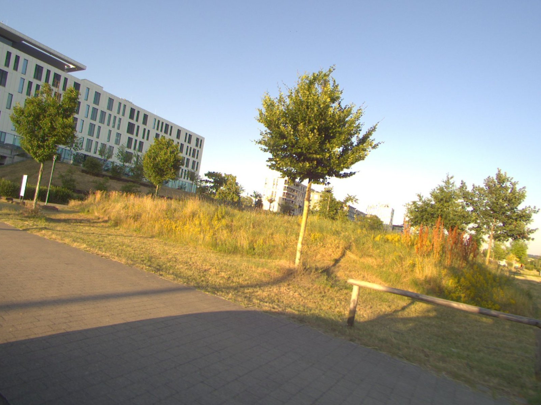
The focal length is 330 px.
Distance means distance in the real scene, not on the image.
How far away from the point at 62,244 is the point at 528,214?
24.4 metres

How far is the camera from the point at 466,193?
22277mm

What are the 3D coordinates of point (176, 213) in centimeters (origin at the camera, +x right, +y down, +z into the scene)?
(-491, 53, 1731)

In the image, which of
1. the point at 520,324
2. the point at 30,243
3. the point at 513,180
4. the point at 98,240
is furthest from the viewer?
the point at 513,180

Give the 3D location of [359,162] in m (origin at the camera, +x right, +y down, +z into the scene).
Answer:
(2.27, -0.99, 8.60)

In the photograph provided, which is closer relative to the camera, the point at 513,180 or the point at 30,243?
the point at 30,243

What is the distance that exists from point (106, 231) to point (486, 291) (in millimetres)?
13582

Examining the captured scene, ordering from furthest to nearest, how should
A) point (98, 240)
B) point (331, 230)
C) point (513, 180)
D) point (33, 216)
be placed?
point (513, 180) > point (33, 216) > point (331, 230) > point (98, 240)

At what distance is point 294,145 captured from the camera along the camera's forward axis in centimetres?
803

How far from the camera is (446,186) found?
31288 mm

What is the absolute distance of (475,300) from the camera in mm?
8379

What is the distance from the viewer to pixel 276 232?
1346cm

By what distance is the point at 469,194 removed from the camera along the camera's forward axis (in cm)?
2219

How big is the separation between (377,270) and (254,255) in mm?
4048

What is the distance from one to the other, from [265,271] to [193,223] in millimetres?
6201

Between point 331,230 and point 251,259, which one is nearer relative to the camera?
point 251,259

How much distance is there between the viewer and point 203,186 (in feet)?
248

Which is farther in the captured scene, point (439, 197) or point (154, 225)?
point (439, 197)

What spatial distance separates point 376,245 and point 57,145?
45.2 feet

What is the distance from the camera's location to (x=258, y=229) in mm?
14213

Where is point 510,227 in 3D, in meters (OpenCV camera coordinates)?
(14.40, 1.44, 20.32)

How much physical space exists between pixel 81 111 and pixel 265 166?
76.8m

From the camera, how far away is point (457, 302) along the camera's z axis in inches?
320
